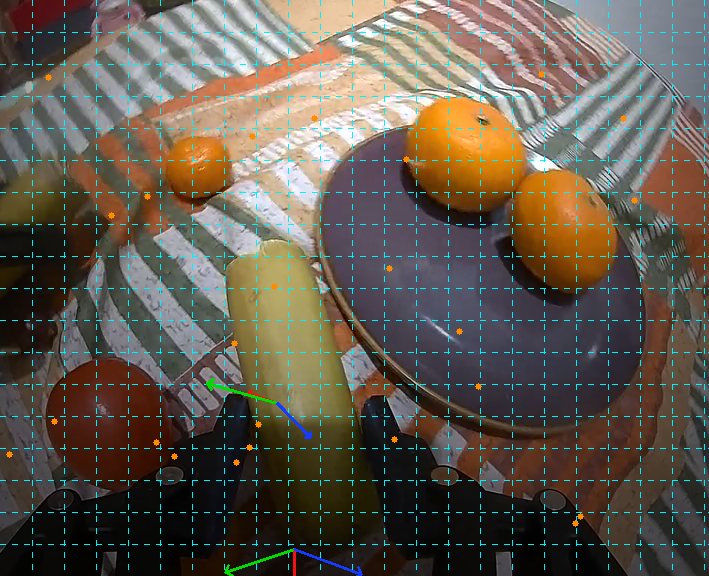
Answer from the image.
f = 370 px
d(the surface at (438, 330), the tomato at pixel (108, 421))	13.1 centimeters.
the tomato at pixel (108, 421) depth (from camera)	8.4 centimeters.
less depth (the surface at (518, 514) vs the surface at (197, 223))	The surface at (518, 514).
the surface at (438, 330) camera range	15.7 centimeters.
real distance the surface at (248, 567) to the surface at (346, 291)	11.3 centimeters.
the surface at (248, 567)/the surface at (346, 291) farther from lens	The surface at (346, 291).
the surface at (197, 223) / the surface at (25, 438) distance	13.6 centimeters.
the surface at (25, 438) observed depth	9.5 centimeters.
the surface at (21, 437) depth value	9.4 centimeters.
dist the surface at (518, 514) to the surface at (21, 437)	17.4 centimeters.
